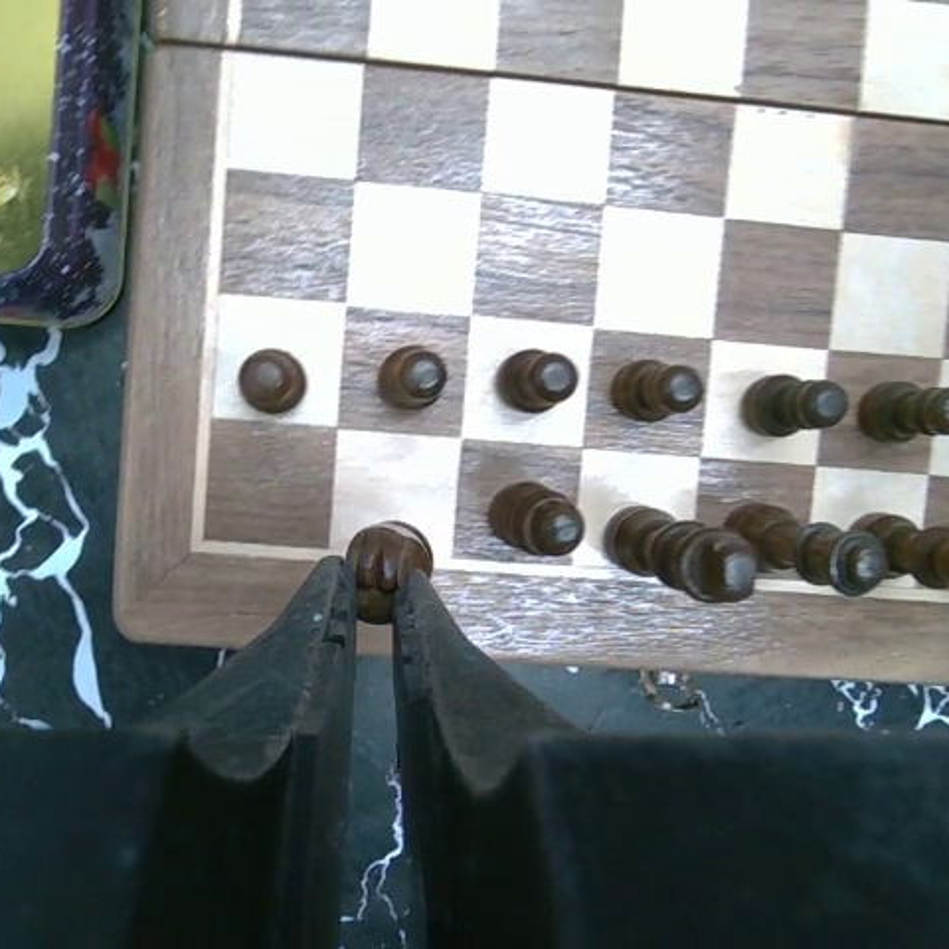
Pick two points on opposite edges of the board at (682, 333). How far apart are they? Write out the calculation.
Actual span ≈ 14.1 cm
Endpoints: (660, 666), (699, 102)
Span in the image = √((699 - 660)² + (666 - 102)²) = 565 px
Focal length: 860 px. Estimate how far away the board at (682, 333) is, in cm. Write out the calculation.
Distance from the camera = focal length · actual span / span in the image = 860 · 14.1 / 565 = 21.5 cm
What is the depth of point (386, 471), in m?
0.210
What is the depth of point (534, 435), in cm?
21.1
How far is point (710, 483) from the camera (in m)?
0.215
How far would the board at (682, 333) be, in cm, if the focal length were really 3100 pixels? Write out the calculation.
Distance from the camera = focal length · actual span / span in the image = 3100 · 14.1 / 565 = 77.4 cm
